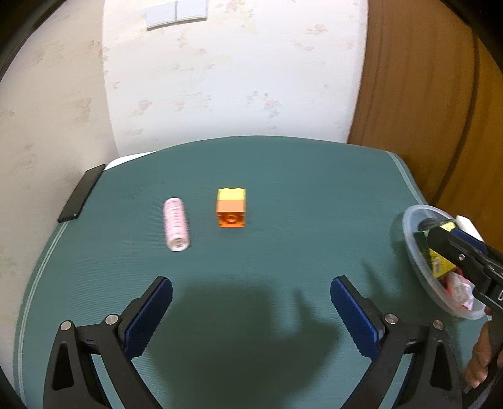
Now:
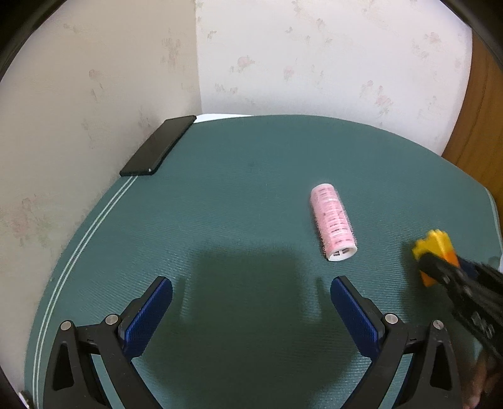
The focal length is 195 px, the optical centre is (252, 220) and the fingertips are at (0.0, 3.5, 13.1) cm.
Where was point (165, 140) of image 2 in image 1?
[85, 188]
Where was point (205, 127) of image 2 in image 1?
[113, 172]
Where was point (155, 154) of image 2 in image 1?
[79, 201]
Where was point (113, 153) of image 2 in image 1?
[51, 205]
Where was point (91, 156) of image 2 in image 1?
[36, 210]
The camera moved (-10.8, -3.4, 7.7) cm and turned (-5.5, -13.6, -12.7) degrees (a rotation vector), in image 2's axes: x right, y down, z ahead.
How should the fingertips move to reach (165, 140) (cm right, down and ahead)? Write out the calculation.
Match in image 1: (85, 188)
Lens distortion: too large to triangulate
Estimated depth: about 27.0 cm
Right of the camera: about -14.0 cm
Down from the camera: about -12.7 cm
From the fingertips = (right, down, depth) - fingertips = (-14.0, -12.7, 27.0) - (0.0, 3.5, 13.1) = (-14.0, -16.2, 13.9) cm
Between the fingers? no
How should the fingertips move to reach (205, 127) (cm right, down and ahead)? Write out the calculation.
Match in image 1: (113, 172)
Lens distortion: too large to triangulate
Estimated depth: about 28.7 cm
Right of the camera: about -7.7 cm
Down from the camera: about -15.1 cm
From the fingertips = (right, down, depth) - fingertips = (-7.7, -15.1, 28.7) - (0.0, 3.5, 13.1) = (-7.7, -18.6, 15.6) cm
Between the fingers? no
